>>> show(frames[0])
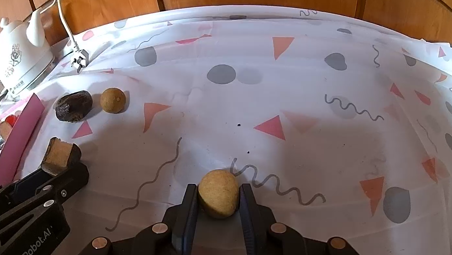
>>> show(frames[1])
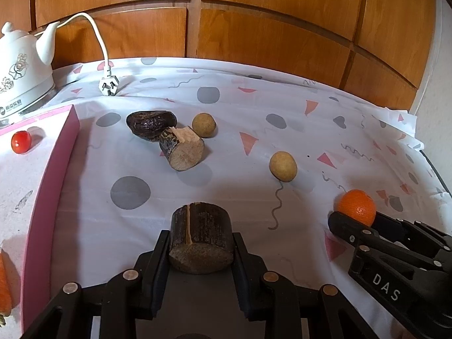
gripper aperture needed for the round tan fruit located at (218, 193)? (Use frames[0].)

~2.3 centimeters

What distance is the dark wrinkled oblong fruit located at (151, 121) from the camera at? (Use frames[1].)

~17.4 centimeters

